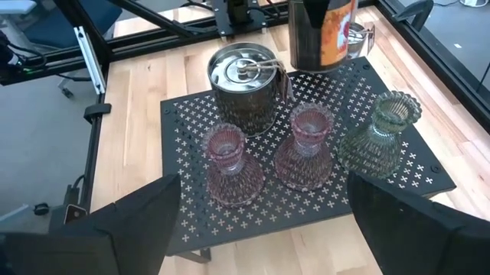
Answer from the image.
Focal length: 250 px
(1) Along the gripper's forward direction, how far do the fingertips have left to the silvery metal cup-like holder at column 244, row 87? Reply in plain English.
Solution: The axial distance from the jaws to the silvery metal cup-like holder at column 244, row 87 is 16.2cm.
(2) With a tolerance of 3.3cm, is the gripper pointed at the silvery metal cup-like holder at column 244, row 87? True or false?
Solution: True.
